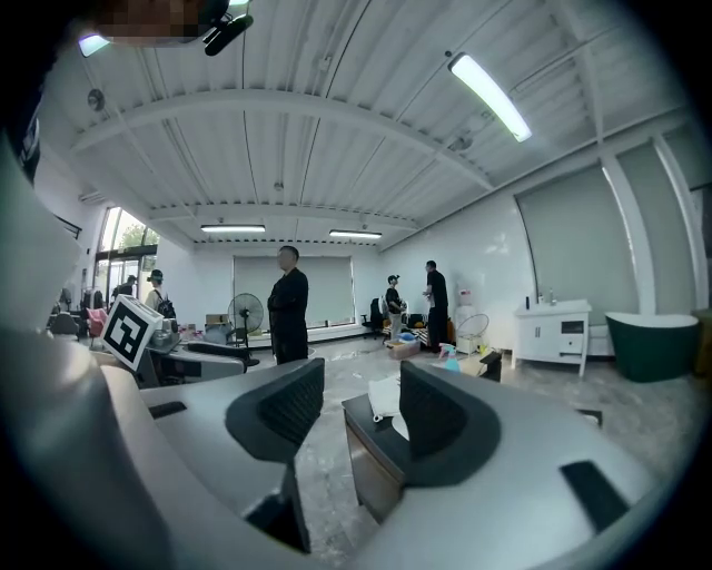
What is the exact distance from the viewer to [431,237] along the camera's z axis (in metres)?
3.55

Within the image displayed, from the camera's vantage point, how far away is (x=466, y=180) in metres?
2.17

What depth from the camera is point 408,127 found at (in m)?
1.33

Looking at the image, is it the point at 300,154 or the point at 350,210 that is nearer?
the point at 300,154

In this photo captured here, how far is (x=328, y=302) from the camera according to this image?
4808 mm

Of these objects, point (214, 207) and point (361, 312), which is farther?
point (361, 312)

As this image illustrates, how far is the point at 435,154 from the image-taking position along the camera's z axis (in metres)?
1.49

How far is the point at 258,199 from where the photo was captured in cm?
233.8

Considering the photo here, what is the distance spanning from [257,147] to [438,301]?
336.2 centimetres

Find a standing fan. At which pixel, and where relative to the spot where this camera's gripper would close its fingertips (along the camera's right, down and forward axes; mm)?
(243, 312), offset (-2295, 561, 2835)

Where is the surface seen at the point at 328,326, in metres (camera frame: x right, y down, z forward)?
(-0.862, 1.306, 4.716)

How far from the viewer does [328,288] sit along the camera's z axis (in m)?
4.85

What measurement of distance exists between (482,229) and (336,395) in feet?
11.08

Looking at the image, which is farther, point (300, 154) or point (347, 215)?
point (347, 215)

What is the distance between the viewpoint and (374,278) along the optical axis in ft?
17.45

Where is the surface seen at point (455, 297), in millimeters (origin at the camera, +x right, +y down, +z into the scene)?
(1899, 320, 3025)

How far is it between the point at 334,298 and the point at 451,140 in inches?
173.73

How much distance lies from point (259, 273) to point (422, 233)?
14.176 ft
